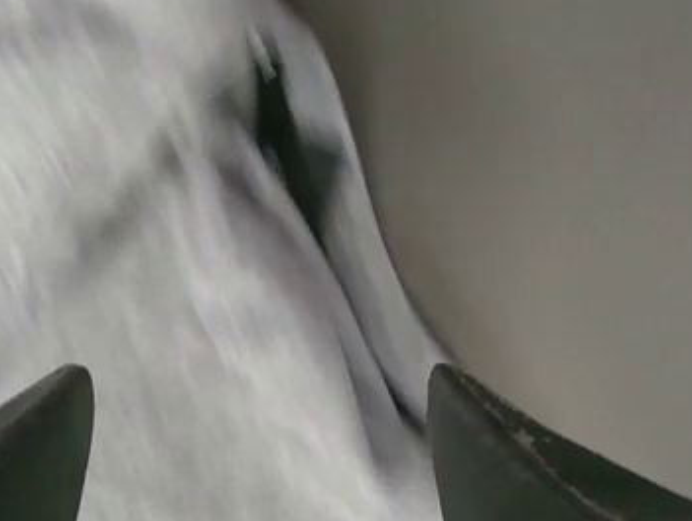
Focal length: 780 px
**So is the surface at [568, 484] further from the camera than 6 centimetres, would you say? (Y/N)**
Y

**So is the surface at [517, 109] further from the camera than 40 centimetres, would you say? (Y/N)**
N

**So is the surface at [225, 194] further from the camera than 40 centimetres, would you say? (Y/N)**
N

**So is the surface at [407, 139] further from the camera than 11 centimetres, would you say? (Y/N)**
Y

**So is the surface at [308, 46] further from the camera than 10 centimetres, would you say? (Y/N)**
Y

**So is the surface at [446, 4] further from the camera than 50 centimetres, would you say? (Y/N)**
N

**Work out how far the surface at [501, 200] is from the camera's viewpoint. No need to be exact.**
21 centimetres

